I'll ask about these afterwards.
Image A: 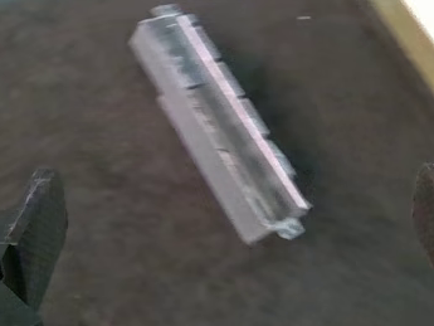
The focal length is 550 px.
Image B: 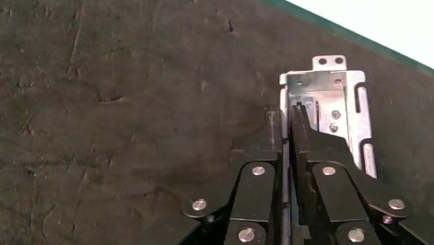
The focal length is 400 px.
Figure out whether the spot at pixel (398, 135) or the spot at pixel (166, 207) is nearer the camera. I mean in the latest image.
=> The spot at pixel (166, 207).
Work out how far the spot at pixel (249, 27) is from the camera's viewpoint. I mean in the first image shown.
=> About 36 cm.
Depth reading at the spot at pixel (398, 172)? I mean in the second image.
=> About 21 cm.
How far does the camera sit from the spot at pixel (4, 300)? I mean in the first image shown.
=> About 10 cm.
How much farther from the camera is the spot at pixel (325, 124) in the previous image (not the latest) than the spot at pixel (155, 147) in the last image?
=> 21 cm.
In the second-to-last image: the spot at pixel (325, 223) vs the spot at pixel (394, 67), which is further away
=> The spot at pixel (394, 67).
